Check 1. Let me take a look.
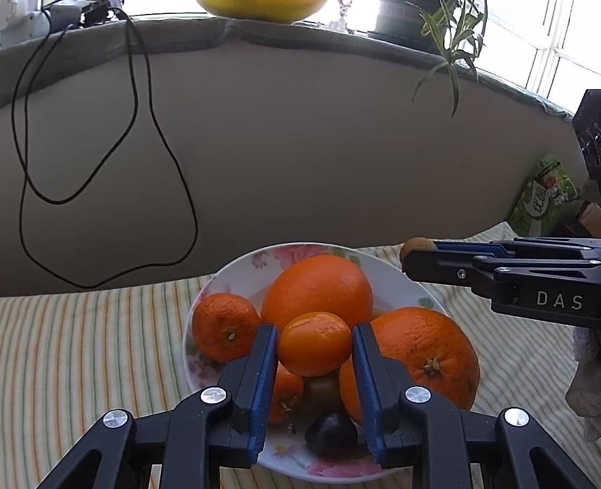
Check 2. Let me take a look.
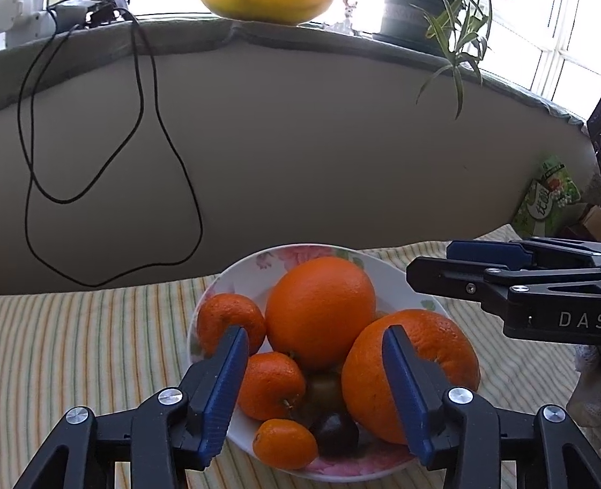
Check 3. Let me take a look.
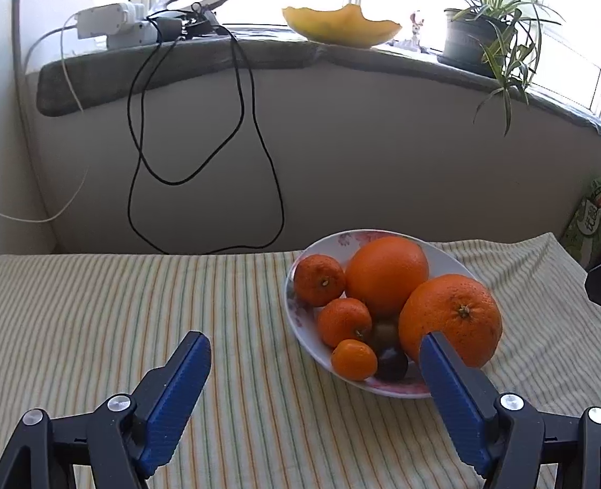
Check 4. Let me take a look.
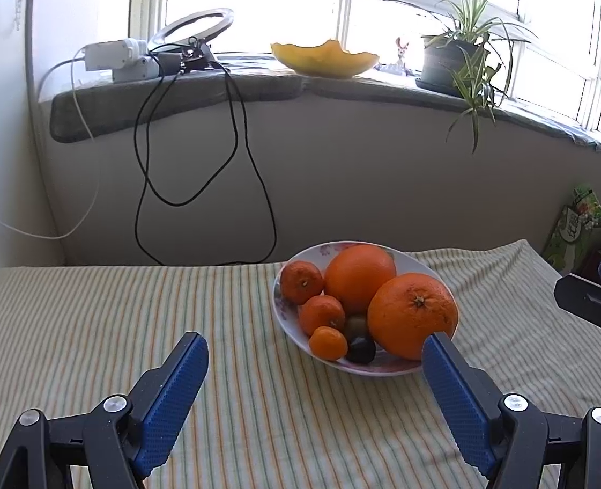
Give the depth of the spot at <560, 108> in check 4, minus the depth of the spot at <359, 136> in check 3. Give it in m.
0.853

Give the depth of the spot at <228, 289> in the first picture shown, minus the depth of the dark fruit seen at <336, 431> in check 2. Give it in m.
0.074

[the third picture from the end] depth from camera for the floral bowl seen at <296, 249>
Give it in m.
0.257

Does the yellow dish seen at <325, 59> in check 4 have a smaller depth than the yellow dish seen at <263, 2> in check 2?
no

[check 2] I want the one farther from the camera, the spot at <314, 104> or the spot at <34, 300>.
spot at <314, 104>

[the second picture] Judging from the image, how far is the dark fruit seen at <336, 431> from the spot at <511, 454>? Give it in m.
0.102

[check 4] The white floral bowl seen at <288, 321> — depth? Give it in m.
0.275

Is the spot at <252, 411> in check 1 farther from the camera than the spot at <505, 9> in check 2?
no

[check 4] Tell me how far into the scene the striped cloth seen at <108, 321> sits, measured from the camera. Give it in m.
0.285

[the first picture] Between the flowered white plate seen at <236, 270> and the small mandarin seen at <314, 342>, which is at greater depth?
flowered white plate

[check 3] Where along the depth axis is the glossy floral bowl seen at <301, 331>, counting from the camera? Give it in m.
0.223

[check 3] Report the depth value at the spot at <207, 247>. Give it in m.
0.547

